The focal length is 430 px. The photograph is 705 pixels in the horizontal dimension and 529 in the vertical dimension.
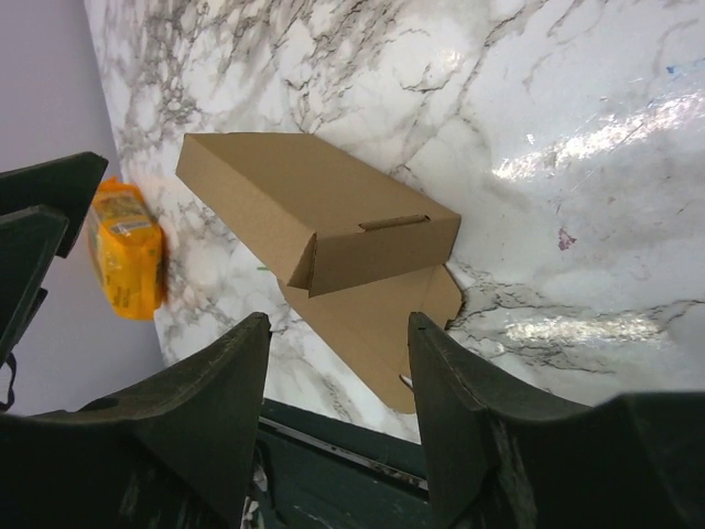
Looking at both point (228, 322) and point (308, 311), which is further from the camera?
point (228, 322)

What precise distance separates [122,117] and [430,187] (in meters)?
0.600

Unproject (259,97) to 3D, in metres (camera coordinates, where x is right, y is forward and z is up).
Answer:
(-0.073, 0.328, 0.129)

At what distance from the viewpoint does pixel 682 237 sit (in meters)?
0.140

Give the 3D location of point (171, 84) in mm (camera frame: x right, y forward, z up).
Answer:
(-199, 462, 197)

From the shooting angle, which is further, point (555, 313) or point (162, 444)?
point (555, 313)

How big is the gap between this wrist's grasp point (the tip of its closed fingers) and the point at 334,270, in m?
0.024

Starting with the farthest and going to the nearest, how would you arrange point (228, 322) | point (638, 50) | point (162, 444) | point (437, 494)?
point (228, 322) > point (638, 50) > point (437, 494) > point (162, 444)

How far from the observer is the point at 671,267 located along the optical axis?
14.4 centimetres

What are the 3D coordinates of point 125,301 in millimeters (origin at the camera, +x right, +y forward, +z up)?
(-312, 582, -47)

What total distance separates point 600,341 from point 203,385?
14.9 cm

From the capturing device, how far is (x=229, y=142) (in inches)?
8.88

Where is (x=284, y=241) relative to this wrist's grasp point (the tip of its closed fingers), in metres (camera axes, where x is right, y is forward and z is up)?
(-0.020, 0.013, 0.029)

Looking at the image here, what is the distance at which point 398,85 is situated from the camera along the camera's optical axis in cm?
22.1

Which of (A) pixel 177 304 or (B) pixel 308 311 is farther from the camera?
(A) pixel 177 304

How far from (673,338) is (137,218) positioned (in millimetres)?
596

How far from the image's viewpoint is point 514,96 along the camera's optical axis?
17.4cm

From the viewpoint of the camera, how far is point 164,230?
22.65 inches

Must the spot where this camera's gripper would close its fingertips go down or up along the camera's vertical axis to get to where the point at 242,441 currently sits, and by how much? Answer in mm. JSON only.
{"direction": "down", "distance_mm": 26}

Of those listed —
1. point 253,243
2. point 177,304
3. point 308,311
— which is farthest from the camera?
point 177,304

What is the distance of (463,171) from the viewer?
200 mm

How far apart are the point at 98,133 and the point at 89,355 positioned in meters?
0.362

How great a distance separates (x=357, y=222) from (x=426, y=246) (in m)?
0.043

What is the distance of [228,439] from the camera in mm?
100

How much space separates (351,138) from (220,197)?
0.302ft

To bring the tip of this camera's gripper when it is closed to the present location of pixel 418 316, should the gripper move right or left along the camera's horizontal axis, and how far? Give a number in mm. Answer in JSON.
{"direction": "right", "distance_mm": 26}

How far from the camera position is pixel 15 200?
249 mm
